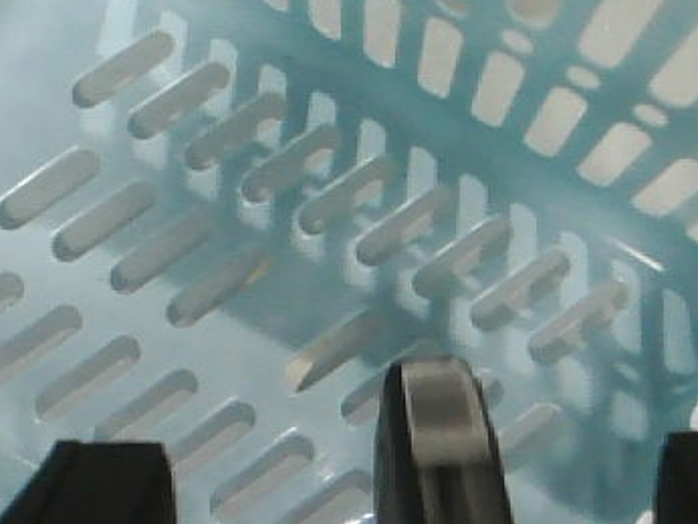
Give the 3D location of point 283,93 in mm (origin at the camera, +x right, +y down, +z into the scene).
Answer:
(-22, -57, 335)

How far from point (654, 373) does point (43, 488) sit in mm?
252

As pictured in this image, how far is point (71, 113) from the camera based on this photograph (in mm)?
337

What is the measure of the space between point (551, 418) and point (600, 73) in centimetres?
12.5

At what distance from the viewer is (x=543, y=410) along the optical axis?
318 mm

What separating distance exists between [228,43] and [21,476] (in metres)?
0.155

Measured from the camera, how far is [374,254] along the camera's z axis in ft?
1.077

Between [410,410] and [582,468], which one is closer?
[410,410]

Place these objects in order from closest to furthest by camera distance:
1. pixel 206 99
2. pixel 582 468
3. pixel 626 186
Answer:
1. pixel 626 186
2. pixel 582 468
3. pixel 206 99

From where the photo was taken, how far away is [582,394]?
318mm

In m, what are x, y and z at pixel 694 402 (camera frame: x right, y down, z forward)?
(0.106, 0.043, 0.301)

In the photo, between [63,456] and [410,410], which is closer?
[63,456]

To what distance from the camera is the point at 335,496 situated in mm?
320

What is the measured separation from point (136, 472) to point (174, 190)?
0.236 m

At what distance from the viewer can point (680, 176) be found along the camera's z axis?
267mm

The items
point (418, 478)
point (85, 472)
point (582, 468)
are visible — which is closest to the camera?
point (85, 472)

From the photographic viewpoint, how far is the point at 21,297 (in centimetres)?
33.1

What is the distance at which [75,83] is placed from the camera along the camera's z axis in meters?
0.338

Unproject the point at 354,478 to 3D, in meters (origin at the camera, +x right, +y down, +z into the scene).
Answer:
(0.002, 0.069, 0.320)

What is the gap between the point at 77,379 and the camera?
0.328 meters

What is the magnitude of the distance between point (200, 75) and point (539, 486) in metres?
0.175

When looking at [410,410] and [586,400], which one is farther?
[586,400]

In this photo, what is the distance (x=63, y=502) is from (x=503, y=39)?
7.13 inches
